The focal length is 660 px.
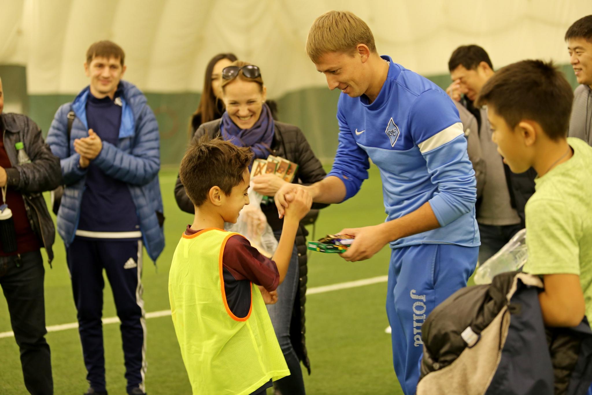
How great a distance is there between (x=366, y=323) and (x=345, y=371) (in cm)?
114

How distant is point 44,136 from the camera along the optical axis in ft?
50.2

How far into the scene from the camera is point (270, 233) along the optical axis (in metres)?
3.91

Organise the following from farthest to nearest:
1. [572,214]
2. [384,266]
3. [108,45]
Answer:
[384,266] → [108,45] → [572,214]

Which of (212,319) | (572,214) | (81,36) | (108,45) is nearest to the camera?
(572,214)

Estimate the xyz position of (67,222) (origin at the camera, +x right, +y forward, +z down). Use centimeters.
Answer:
(-156, 450, 17)

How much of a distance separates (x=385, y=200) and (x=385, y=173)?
0.17 metres

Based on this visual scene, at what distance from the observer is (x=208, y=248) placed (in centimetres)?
276

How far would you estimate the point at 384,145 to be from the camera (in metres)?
3.05

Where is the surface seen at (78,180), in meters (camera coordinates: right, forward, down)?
(-1.51, 4.58, -0.12)

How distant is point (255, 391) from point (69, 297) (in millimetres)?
4894

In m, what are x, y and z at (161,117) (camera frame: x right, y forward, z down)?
(-3.67, 17.98, -2.18)

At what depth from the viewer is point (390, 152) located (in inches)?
119

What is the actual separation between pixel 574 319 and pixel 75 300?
358 centimetres

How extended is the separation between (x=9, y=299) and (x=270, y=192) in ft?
5.96

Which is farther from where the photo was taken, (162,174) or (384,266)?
(162,174)

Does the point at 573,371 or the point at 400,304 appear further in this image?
the point at 400,304

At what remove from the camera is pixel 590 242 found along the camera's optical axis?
200cm

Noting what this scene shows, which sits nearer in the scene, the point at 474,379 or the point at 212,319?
the point at 474,379

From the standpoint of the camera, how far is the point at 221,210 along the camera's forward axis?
288 centimetres

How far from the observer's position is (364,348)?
5488 millimetres

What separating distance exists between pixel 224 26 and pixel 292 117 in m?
3.22

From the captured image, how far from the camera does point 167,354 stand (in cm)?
543
